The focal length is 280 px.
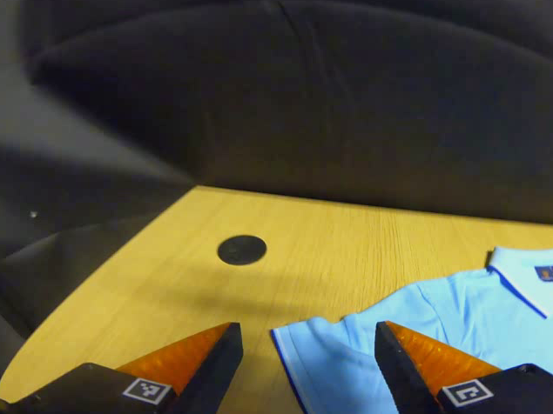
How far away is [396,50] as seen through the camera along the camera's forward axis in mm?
192

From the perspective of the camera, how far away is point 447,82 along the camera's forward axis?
199 mm

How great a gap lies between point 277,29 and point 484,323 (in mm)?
346

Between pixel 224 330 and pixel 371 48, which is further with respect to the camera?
pixel 371 48

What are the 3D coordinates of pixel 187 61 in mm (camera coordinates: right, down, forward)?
(-98, -169, 243)

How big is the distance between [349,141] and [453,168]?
126 mm

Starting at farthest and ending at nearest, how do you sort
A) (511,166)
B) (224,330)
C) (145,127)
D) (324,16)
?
(145,127), (511,166), (324,16), (224,330)

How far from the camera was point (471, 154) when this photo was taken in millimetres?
246

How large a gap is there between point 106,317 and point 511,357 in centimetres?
33.1

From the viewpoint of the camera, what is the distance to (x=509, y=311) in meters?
0.169

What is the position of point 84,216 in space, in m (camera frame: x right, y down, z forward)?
(-0.284, 0.016, 0.341)

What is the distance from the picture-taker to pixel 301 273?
0.245 meters

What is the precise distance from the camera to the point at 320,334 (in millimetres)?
183

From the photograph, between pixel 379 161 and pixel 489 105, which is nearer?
pixel 489 105

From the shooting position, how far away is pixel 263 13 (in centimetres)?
19.3

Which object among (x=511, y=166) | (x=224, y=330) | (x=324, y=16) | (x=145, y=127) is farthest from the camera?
(x=145, y=127)

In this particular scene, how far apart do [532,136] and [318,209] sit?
0.934 feet

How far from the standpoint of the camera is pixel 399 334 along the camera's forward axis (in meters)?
0.122

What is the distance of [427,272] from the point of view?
0.765 feet

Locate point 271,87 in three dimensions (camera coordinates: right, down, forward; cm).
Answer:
(-0.8, -13.4, 25.4)

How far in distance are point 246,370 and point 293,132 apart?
0.258m

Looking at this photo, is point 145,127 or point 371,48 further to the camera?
point 145,127

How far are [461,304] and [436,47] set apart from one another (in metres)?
0.264
